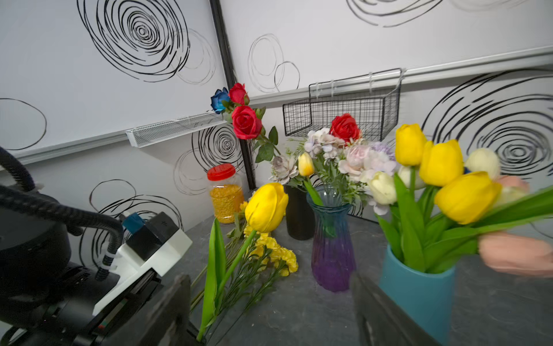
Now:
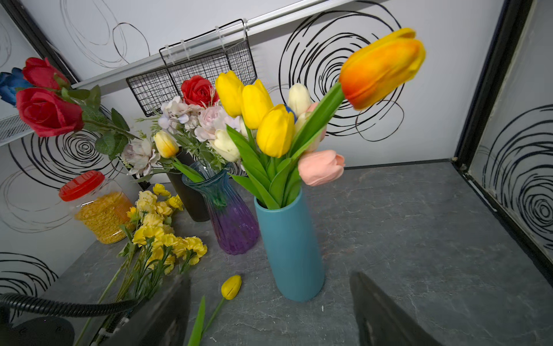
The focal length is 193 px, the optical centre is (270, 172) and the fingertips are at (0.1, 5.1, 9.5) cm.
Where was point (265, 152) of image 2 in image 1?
[447, 213]
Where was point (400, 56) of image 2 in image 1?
out of view
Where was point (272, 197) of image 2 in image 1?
[423, 258]
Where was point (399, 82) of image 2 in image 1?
out of view
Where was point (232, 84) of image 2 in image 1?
[417, 137]
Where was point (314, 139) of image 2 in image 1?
[523, 222]
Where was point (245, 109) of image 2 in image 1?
[430, 164]
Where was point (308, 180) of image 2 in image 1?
[494, 262]
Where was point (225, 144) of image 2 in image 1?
[385, 187]
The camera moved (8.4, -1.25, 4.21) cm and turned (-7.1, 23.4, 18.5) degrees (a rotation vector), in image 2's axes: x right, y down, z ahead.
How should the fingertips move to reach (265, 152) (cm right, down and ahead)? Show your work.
In image 1: (447, 213)
Lens distortion: small
Corrected for the turn = (447, 213) rotated by (7.1, -23.4, -18.5) degrees = (337, 148)
Parallax in x = 337 - 265 = 72 px
Pixels from centre = 337 - 270 = 67 px
Depth = (focal length × move right - pixels from centre × move ahead) / parallax = (193 × 8.4 - 67 × 4.21) / 72 = (1621.2 - 282.07) / 72 = 1339.13 / 72 = 18.6 cm
Right of the camera ≈ -0.5 cm
Down from the camera ≈ -1.7 cm
From the fingertips = (right, down, depth) - fingertips = (-0.5, -1.7, 18.6) - (0.1, 5.1, 9.5) = (-0.6, -6.8, 9.1) cm
Between the fingers? no
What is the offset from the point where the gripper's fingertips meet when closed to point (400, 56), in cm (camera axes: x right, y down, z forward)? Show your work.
In image 1: out of view, so can't triangulate
Depth ≈ 10.3 cm
Right of the camera ≈ 6.9 cm
Down from the camera ≈ -5.7 cm
From the fingertips = (right, down, depth) - fingertips = (6.9, -5.7, 10.3) - (0.1, 5.1, 9.5) = (6.8, -10.8, 0.8) cm
Between the fingers? no
